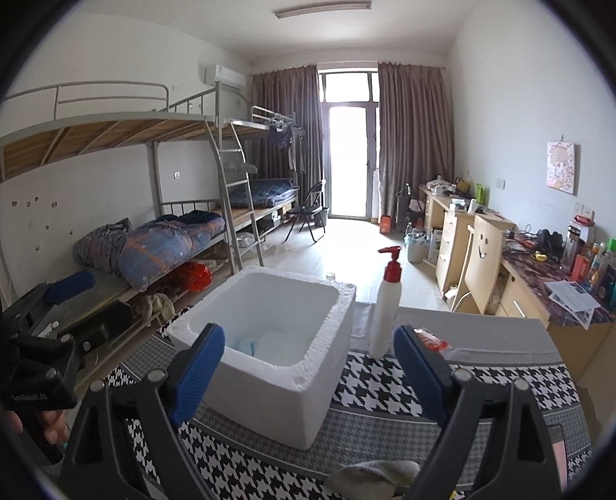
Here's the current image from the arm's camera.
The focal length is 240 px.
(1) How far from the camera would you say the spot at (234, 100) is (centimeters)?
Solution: Looks like 306.3 cm.
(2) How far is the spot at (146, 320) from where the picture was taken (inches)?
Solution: Close to 53.9 in.
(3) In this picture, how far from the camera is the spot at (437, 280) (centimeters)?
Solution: Around 192.3 cm.
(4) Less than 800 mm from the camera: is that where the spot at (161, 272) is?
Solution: No
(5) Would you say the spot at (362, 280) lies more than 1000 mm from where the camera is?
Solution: Yes
